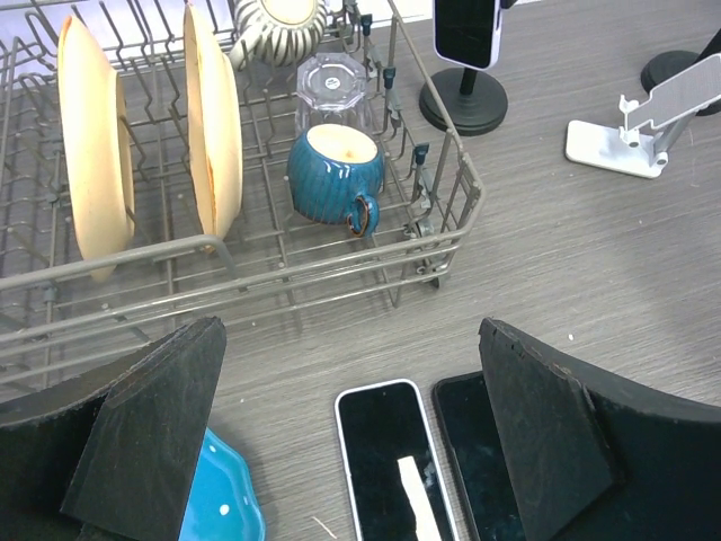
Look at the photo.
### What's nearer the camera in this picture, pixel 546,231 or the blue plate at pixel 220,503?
The blue plate at pixel 220,503.

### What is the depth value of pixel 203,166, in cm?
43.5 centimeters.

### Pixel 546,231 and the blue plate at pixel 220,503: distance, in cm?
40.7 centimeters.

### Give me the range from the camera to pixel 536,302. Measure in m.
0.439 meters.

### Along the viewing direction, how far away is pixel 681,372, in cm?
40.6 centimeters.

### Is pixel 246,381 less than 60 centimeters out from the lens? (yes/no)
Yes.

